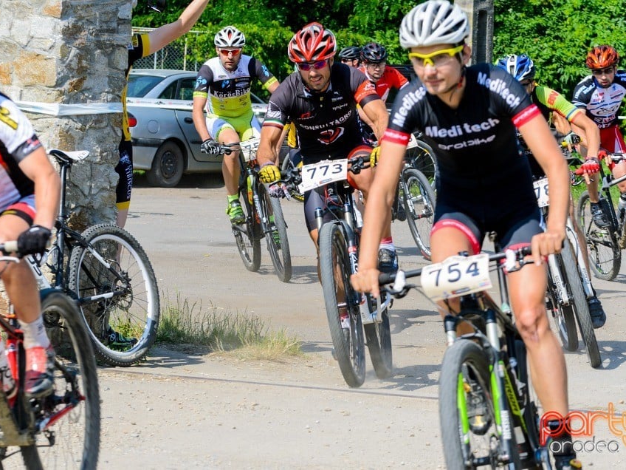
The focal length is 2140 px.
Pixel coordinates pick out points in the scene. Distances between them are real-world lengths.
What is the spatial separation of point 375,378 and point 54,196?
5462 mm

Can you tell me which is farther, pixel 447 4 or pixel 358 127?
pixel 358 127

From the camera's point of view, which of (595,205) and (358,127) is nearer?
(358,127)

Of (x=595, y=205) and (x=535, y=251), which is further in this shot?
(x=595, y=205)

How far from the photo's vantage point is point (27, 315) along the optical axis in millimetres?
8603

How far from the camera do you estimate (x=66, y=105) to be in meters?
13.5

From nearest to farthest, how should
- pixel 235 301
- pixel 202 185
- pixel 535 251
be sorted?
pixel 535 251
pixel 235 301
pixel 202 185

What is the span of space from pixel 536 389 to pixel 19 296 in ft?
6.96

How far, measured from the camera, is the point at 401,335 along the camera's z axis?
52.6 feet

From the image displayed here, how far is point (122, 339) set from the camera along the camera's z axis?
45.1 ft

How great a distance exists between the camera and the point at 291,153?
56.4 ft

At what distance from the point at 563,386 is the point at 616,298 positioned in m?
10.5

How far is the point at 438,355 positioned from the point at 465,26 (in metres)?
6.27

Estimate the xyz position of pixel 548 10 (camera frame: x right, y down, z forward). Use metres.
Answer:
(4.37, -4.15, 39.64)

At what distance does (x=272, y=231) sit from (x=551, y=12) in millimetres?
20194

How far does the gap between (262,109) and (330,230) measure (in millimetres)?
21414

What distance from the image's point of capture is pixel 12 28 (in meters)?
13.5

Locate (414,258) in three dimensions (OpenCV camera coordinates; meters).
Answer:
(1.07, 0.25, 22.62)

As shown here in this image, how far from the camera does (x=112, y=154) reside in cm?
1426

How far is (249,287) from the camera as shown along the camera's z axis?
19264 millimetres

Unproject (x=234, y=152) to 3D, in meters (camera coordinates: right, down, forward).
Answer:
(-0.75, -0.79, 20.48)

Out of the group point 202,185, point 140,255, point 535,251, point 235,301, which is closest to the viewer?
point 535,251

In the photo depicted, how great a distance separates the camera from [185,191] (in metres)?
32.9
